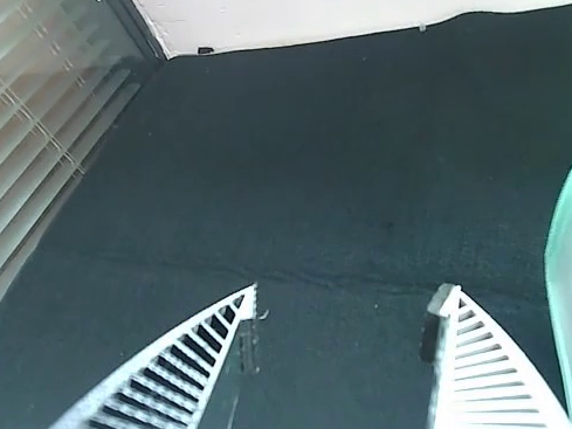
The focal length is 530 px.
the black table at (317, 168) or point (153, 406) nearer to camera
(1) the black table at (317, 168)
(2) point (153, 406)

(2) point (153, 406)

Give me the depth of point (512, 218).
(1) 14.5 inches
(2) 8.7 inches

(1) 14.5 inches

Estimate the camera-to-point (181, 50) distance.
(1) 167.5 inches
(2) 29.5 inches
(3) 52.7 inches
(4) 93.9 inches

(2) 29.5 inches

